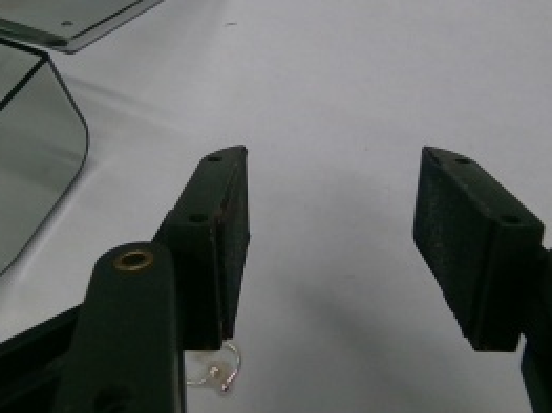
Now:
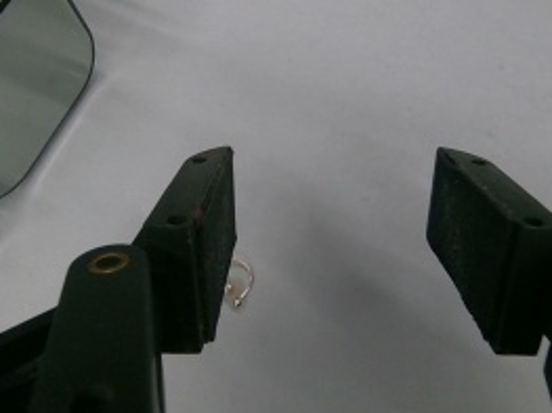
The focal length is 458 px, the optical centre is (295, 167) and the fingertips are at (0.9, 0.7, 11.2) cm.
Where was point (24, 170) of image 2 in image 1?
[12, 256]
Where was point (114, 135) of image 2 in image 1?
[104, 219]
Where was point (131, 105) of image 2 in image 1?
[122, 190]
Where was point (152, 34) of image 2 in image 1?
[143, 124]
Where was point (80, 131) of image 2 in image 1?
[71, 216]
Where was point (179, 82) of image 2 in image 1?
[169, 168]
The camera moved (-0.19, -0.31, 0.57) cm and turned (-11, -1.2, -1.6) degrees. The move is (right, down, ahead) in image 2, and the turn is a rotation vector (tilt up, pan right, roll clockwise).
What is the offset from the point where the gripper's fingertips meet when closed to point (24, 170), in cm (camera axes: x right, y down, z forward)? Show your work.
In image 1: (12, 256)
Lens distortion: small, but the point shifts too little to triangulate reliably
Depth ≈ 13.8 cm
Right of the camera = (x - centre x) * depth / focal length = (24 - 295) * 13.8 / 458 = -8.2 cm
Down from the camera = (y - centre y) * depth / focal length = (170 - 167) * 13.8 / 458 = 0.1 cm
Offset = (right, down, depth) - fingertips = (-8.2, 0.1, 13.8) - (0.9, 0.7, 11.2) = (-9.1, -0.6, 2.6) cm
Is that point where the fingertips would close? no
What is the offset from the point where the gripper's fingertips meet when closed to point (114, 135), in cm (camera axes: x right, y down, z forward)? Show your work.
In image 1: (104, 219)
Lens distortion: small
Corrected for the turn = (104, 219) rotated by (11, 1.2, 1.6) degrees = (115, 126)
Shift in y = 126 - 135 = -9 px, too small to triangulate
Depth ≈ 14.3 cm
Right of the camera = (x - centre x) * depth / focal length = (114 - 295) * 14.3 / 458 = -5.7 cm
Down from the camera = (y - centre y) * depth / focal length = (135 - 167) * 14.3 / 458 = -1.0 cm
Offset = (right, down, depth) - fingertips = (-5.7, -1.0, 14.3) - (0.9, 0.7, 11.2) = (-6.6, -1.7, 3.1) cm
Is that point where the fingertips would close? no
